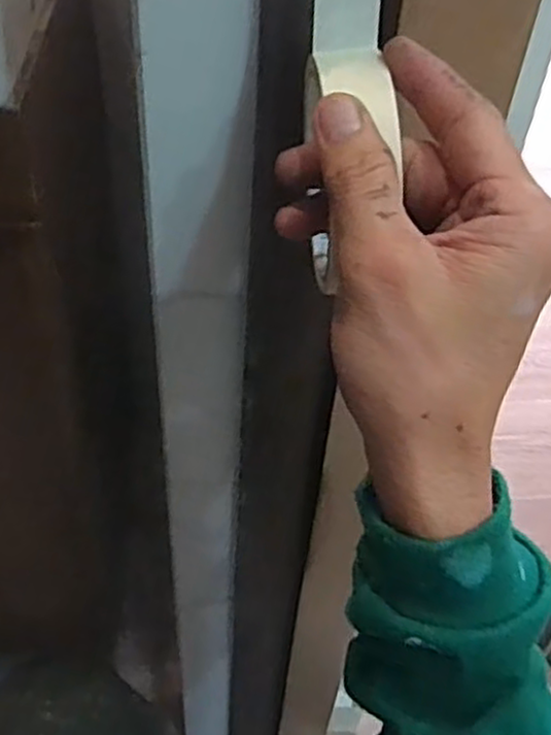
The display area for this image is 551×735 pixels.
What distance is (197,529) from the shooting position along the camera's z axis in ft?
1.902

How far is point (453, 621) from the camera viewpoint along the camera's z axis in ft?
0.804

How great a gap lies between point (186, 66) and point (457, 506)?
21.9 cm

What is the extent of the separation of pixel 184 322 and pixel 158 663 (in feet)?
2.480

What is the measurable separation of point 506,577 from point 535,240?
11.0 centimetres

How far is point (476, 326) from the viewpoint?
22.5cm

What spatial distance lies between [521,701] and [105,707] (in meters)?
0.614

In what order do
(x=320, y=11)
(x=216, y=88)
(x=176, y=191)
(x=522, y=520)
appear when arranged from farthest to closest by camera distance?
(x=522, y=520)
(x=176, y=191)
(x=216, y=88)
(x=320, y=11)

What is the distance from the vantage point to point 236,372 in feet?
1.514

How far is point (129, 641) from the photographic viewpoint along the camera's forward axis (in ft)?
3.370

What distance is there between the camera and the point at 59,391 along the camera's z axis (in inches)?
25.08

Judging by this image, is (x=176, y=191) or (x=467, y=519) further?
(x=176, y=191)

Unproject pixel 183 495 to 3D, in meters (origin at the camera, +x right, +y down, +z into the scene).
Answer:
(-0.067, 0.093, 0.547)

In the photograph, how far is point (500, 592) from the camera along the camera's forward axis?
24.7 cm

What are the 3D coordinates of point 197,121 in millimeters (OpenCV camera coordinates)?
(-36, -114, 344)

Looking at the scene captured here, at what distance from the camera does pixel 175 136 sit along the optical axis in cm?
34.9

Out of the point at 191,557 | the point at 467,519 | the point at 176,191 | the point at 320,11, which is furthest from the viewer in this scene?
the point at 191,557

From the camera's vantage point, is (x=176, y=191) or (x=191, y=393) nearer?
(x=176, y=191)

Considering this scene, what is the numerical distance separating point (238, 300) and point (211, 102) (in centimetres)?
11.7

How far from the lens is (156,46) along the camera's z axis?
0.318 meters

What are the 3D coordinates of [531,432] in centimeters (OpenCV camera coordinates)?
(46.9, 11.8, 138.7)

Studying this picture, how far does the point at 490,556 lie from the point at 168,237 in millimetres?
231

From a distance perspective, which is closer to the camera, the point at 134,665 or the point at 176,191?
the point at 176,191
